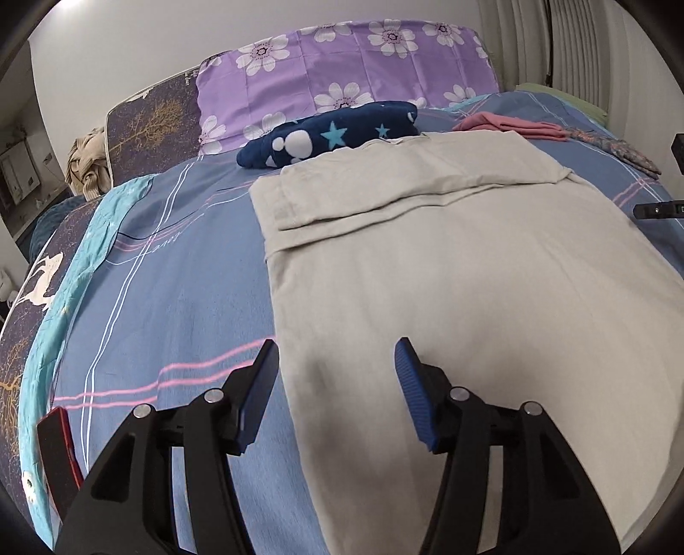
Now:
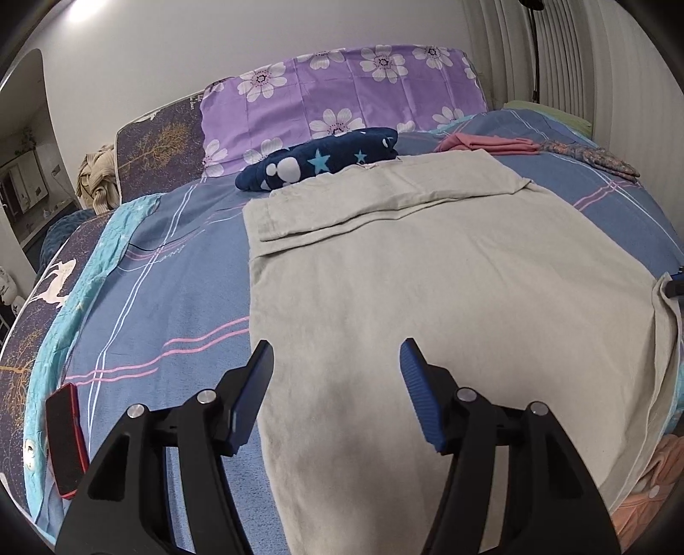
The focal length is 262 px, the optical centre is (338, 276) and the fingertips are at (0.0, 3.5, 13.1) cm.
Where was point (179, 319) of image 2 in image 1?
[179, 335]
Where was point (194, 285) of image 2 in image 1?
[196, 287]
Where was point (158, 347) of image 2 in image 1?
[154, 369]
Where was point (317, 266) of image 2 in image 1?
[361, 267]
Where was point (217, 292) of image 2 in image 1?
[226, 298]
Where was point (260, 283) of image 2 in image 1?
[285, 288]
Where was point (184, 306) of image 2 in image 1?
[184, 316]
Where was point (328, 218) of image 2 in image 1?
[363, 202]
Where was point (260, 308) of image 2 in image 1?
[291, 328]
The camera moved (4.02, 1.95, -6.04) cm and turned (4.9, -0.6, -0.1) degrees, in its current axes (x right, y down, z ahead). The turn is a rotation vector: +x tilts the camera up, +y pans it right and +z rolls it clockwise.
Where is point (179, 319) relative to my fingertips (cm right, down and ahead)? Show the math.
Same point in image 1: (179, 335)
Lens distortion: large, but it mostly cancels out here
Without the rotation = (179, 335) rotated by (-4.9, 0.6, 0.1) degrees = (179, 358)
Parallax in y = 358 - 319 = 39 px
Pixels from centre = 358 - 276 = 82 px
Depth = (focal length × move down - pixels from centre × move ahead) / parallax = (262 × 1.95 - 82 × (-6.04)) / 39 = (510.9 - (-495.28)) / 39 = 1006.18 / 39 = 25.8 cm
Right of the camera ≈ -18.2 cm
Down from the camera ≈ 5.0 cm
Offset = (right, down, depth) - fingertips = (-18.2, 5.0, 25.8) - (0.0, 3.5, 13.1) = (-18.2, 1.5, 12.7) cm
Would closing now pinch that exact spot? no
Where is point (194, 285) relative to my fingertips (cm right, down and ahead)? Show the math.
Same point in image 1: (196, 287)
Lens distortion: large, but it mostly cancels out here
Without the rotation = (196, 287) rotated by (-4.9, 0.6, 0.1) degrees = (198, 309)
Parallax in y = 309 - 285 = 24 px
Pixels from centre = 309 - 276 = 33 px
Depth = (focal length × move down - pixels from centre × move ahead) / parallax = (262 × 1.95 - 33 × (-6.04)) / 24 = (510.9 - (-199.32)) / 24 = 710.22 / 24 = 29.6 cm
Right of the camera ≈ -18.2 cm
Down from the camera ≈ 1.1 cm
Offset = (right, down, depth) - fingertips = (-18.2, 1.1, 29.6) - (0.0, 3.5, 13.1) = (-18.2, -2.4, 16.5) cm
Would closing now pinch that exact spot? no
